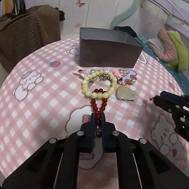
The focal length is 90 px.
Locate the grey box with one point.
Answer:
(106,53)

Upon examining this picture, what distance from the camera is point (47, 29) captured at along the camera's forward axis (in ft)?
1.502

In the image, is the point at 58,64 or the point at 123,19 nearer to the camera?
the point at 58,64

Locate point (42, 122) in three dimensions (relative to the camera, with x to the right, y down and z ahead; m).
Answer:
(-0.081, 0.043, 0.116)

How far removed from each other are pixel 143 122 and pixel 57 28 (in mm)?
962

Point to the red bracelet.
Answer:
(97, 107)

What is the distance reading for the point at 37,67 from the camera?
180 millimetres

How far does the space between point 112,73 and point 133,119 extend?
9.7cm

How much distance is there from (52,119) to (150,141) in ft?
0.543

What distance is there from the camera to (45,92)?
14.6cm

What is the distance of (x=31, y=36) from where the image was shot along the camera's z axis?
35.8 centimetres

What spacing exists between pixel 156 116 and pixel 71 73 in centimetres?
19.7

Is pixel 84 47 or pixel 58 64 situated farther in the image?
pixel 58 64

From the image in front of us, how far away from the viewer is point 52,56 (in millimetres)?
205

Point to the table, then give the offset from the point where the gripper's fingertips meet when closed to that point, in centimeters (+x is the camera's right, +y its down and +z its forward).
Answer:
[42, 100], offset (-9.5, -2.3, 0.5)

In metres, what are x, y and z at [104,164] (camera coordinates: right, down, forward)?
(0.013, 0.096, 0.094)

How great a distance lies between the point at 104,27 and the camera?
3.498ft

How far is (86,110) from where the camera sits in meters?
0.138

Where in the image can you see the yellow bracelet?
[99,85]

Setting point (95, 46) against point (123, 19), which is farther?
point (123, 19)

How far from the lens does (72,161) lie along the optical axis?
0.043 meters
